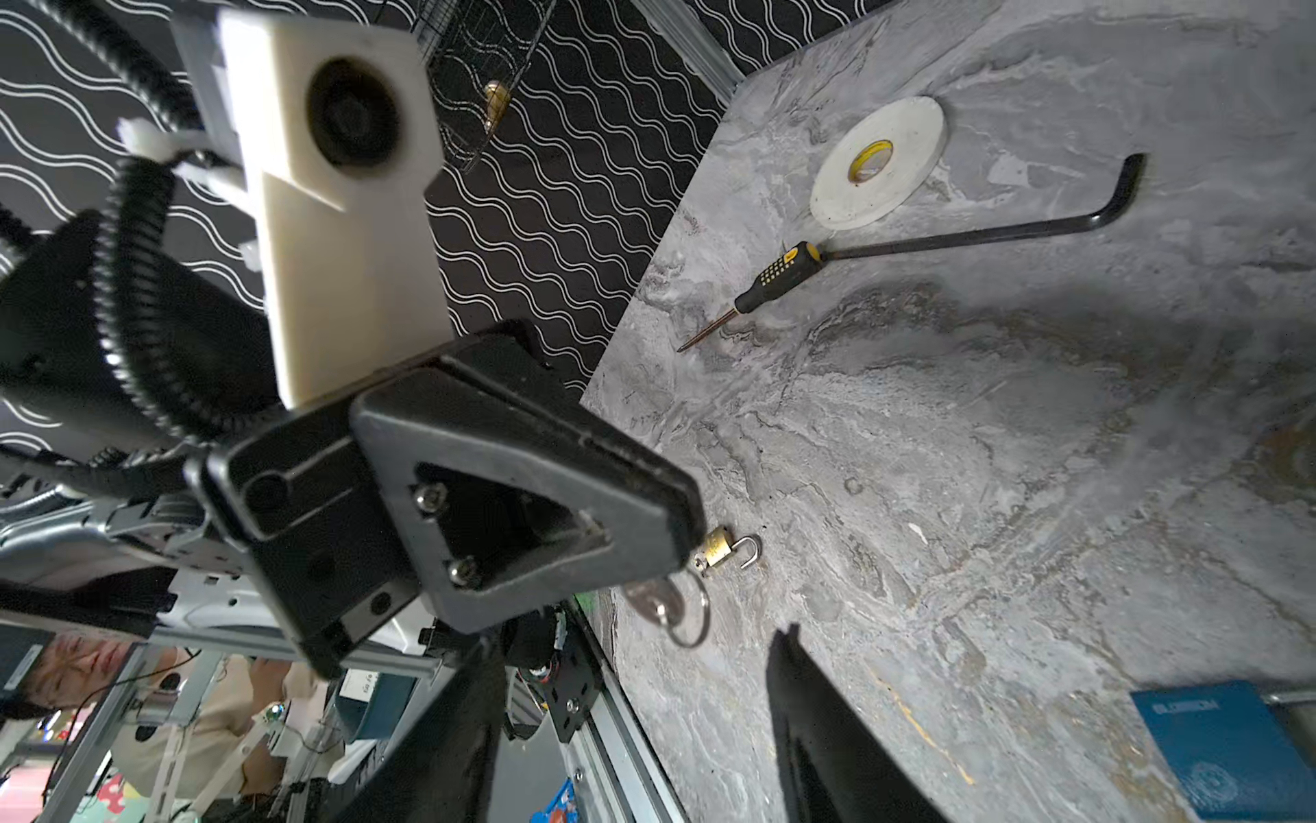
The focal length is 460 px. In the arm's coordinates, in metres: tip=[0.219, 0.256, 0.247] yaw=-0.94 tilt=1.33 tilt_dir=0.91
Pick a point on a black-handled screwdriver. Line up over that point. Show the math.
Black-handled screwdriver: at (802, 261)
Spot straight below the gripper: (1017, 758)
Error right in the image ≈ 0.010 m (measured parallel to the ground, though from here the point appears left of the landing spot)
Error up in the image ≈ 0.339 m
Image right, in the arm's axes = (cos(yaw), sin(yaw)) = (cos(-0.94), sin(-0.94)) = (0.590, -0.808)
Image up, in the arm's axes = (-sin(yaw), cos(yaw)) = (0.808, 0.590)
Move = error right × image right + error up × image up = 0.010 × (0.590, -0.808) + 0.339 × (0.808, 0.590) = (0.280, 0.192) m
Target = tip + move = (0.219, 0.256) + (0.280, 0.192) = (0.499, 0.448) m
Distance to move = √(0.280² + 0.192²) = 0.340 m
Lined up before the move (within 0.02 m)? 0.340 ≥ 0.02, so no
